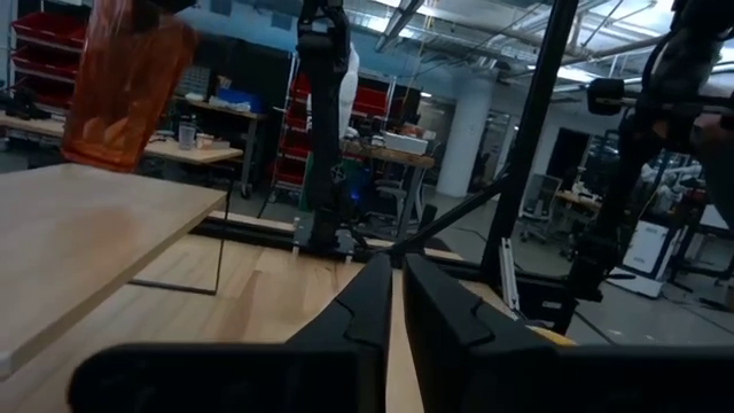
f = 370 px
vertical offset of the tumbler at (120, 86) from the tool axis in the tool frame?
4.6 centimetres up.
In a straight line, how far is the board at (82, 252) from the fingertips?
About 24.8 centimetres.
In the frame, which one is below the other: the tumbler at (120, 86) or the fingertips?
The fingertips.
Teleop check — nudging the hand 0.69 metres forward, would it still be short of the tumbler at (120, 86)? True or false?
False
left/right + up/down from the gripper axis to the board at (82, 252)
20.6 centimetres left; 5.7 centimetres down.
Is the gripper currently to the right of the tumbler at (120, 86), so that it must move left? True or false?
True
